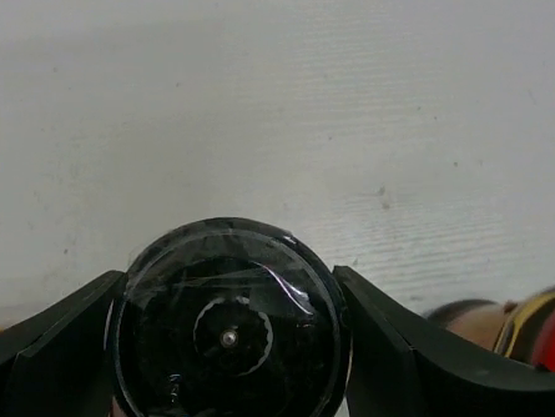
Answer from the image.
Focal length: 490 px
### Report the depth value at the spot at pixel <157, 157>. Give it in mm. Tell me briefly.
Depth: 273 millimetres.

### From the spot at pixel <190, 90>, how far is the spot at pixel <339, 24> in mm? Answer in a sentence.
The distance is about 98 millimetres.

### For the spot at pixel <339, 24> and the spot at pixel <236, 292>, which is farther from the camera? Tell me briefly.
Farther: the spot at pixel <339, 24>

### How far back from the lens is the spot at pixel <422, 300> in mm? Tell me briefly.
Somewhere near 257 millimetres.

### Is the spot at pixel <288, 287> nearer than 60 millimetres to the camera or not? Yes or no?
No

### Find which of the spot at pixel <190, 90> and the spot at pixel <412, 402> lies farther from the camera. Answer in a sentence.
The more distant is the spot at pixel <190, 90>.

